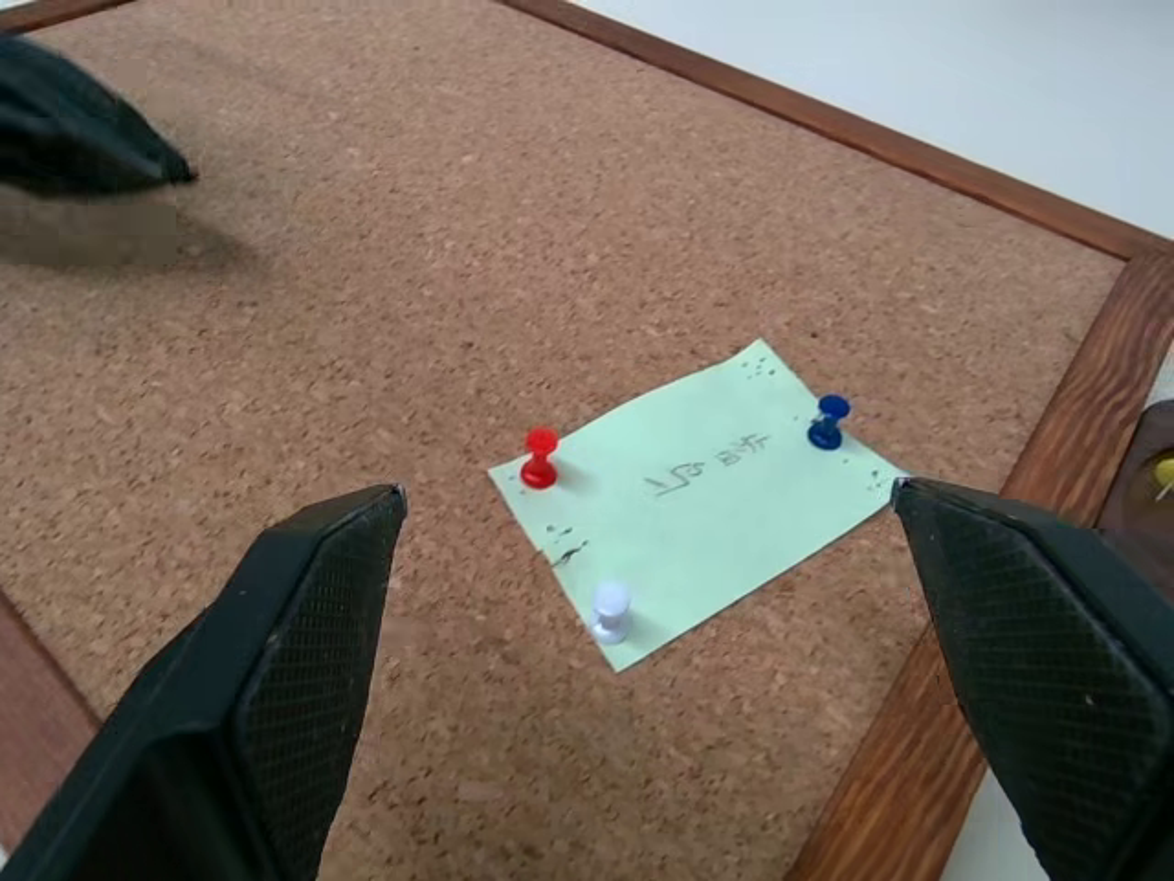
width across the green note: 2.8 inches.
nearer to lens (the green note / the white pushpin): The white pushpin.
